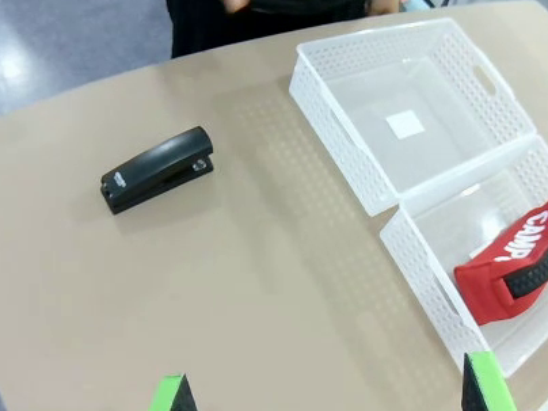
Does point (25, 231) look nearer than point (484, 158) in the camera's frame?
Yes

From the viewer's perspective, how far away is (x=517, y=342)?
0.506 meters

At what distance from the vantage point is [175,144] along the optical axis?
474 mm

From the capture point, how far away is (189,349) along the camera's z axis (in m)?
0.443

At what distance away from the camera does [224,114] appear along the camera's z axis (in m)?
0.570

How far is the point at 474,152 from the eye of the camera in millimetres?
661

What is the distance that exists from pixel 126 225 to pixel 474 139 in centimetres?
49.2

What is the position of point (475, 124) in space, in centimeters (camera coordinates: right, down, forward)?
(29.9, -12.4, 68.6)

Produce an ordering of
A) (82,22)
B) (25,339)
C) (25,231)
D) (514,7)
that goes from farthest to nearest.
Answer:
1. (82,22)
2. (514,7)
3. (25,231)
4. (25,339)

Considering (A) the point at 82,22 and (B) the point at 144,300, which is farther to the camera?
(A) the point at 82,22

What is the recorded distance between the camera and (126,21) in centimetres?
177.9

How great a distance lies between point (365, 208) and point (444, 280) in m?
0.138

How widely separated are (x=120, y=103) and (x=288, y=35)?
0.843ft

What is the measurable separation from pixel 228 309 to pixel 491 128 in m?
0.469

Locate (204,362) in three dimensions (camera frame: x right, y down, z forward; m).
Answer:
(-0.066, 0.147, 0.441)

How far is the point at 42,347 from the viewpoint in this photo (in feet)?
1.328

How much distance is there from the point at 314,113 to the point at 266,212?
5.36 inches

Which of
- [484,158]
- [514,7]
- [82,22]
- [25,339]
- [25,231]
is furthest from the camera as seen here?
[82,22]

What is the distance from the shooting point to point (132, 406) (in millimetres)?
405

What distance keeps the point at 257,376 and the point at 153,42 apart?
158.7cm

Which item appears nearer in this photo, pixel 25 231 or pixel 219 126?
pixel 25 231

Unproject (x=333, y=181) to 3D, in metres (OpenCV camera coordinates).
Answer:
(0.069, -0.029, 0.570)

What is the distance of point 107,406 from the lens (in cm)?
39.9
